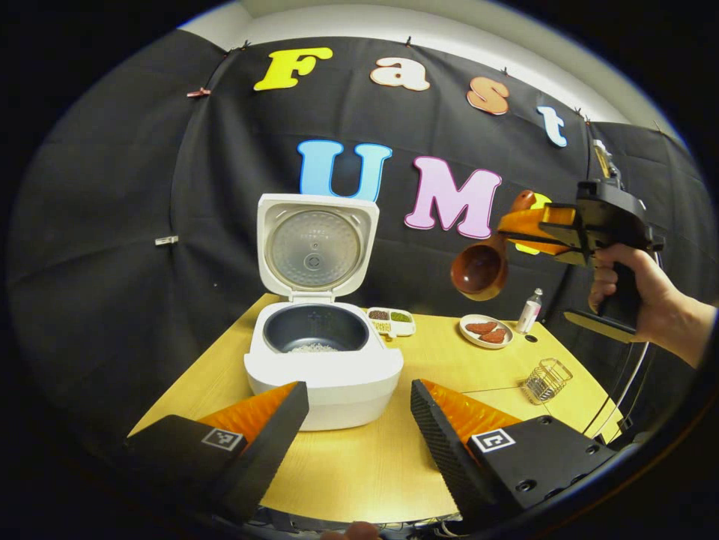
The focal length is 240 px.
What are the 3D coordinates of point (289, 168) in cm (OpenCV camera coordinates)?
(-24.4, -40.5, 74.4)

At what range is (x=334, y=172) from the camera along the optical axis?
0.757 meters

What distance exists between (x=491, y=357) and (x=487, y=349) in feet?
0.165

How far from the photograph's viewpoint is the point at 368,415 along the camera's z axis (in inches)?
12.51

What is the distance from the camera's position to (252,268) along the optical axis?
0.844 metres

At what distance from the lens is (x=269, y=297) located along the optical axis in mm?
831

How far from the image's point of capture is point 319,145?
2.377 ft

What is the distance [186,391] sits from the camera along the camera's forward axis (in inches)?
12.80

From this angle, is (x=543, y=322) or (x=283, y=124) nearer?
(x=283, y=124)

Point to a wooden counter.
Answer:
(363,465)

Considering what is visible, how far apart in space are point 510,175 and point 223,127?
112.5 centimetres

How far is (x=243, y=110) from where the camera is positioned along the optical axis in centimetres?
64.1

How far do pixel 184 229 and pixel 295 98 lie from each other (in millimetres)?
713

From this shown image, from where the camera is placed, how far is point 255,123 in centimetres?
67.0

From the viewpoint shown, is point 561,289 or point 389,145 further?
point 561,289

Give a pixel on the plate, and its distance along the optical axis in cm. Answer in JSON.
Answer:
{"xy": [487, 331], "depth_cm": 69.6}

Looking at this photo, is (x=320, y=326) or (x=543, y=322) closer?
(x=320, y=326)

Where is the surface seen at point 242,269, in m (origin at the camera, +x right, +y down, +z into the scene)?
(-0.449, -0.004, 0.839)

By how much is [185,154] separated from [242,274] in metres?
0.616
